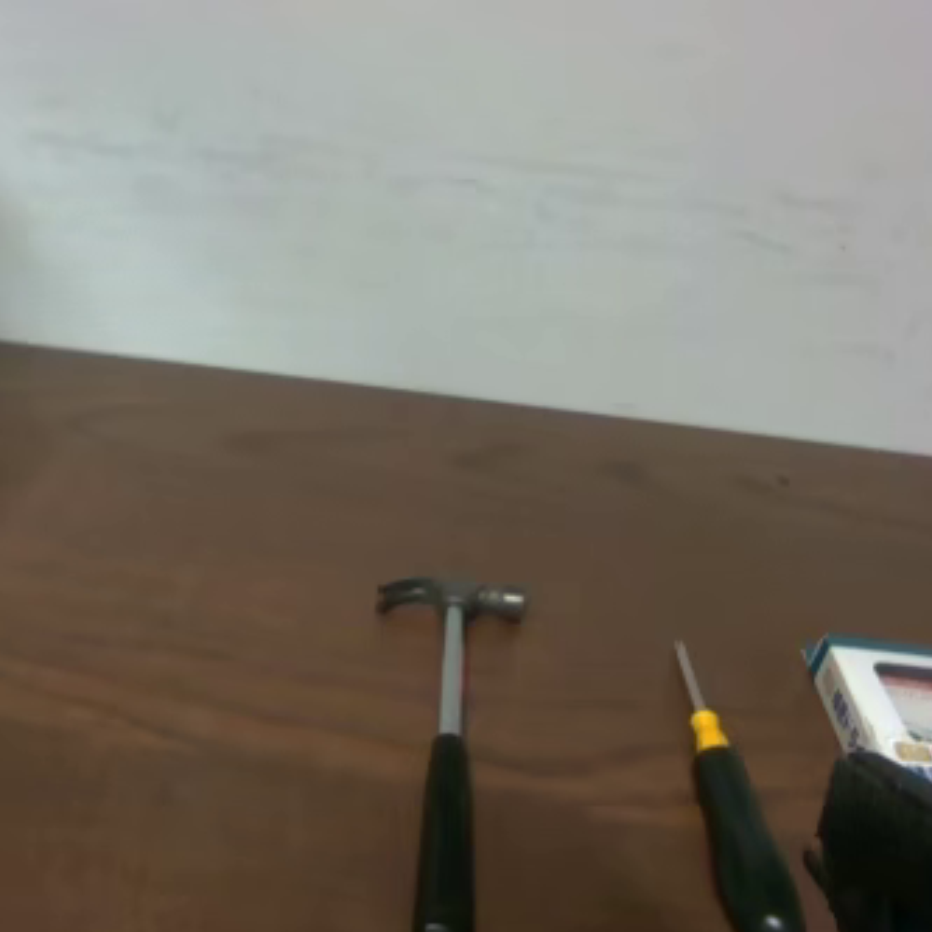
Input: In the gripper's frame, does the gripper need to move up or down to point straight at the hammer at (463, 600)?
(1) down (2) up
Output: 1
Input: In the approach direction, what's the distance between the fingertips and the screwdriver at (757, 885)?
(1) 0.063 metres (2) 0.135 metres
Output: 2
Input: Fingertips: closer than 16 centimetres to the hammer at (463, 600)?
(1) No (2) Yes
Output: 1
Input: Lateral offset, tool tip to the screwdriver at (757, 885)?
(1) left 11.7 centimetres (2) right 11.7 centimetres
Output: 2
